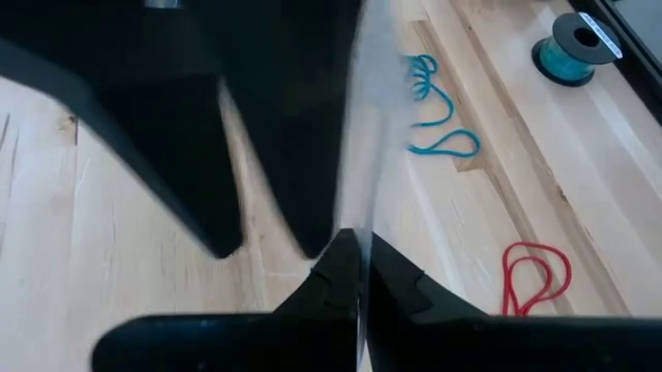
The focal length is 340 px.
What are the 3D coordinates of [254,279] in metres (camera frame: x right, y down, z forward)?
(-0.054, 0.068, 0.240)

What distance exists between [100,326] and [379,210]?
0.211 m

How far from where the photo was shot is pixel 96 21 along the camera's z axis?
0.245 feet

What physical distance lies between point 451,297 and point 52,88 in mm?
96

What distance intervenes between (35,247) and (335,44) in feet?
0.909

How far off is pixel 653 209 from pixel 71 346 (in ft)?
1.526

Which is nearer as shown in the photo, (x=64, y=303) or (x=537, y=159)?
(x=64, y=303)

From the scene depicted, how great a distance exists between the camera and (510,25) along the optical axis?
14.75 inches

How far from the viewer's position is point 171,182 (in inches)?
3.26

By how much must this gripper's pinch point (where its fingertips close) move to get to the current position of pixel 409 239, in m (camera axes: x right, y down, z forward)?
(0.051, 0.025, 0.154)

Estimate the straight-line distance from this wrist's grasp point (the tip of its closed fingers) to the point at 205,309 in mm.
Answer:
168

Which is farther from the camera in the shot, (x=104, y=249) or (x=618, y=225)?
(x=618, y=225)

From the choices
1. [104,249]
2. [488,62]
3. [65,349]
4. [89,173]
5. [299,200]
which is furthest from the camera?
[488,62]

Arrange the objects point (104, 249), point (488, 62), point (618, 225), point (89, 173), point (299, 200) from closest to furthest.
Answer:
point (299, 200), point (104, 249), point (89, 173), point (618, 225), point (488, 62)

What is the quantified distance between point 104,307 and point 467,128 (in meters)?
0.322

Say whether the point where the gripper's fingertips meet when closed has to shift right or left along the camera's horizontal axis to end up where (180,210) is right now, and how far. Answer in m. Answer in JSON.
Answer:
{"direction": "left", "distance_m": 0.048}

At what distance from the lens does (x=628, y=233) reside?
28.2 centimetres

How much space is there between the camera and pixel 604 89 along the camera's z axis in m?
0.348

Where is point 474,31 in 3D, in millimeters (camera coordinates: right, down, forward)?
(158, -167, 365)

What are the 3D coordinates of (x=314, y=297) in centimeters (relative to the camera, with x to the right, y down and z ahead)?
(-0.3, 2.1, 6.2)

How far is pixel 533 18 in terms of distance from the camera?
1.256 ft

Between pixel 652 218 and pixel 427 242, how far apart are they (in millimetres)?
206

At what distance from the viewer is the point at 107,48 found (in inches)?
3.00

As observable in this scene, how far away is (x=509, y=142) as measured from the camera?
0.309 meters

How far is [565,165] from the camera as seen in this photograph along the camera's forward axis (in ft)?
0.997

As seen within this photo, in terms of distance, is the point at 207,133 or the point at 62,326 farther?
the point at 62,326

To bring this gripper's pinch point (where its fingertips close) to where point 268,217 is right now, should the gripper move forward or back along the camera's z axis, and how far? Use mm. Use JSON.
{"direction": "forward", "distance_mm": 151}
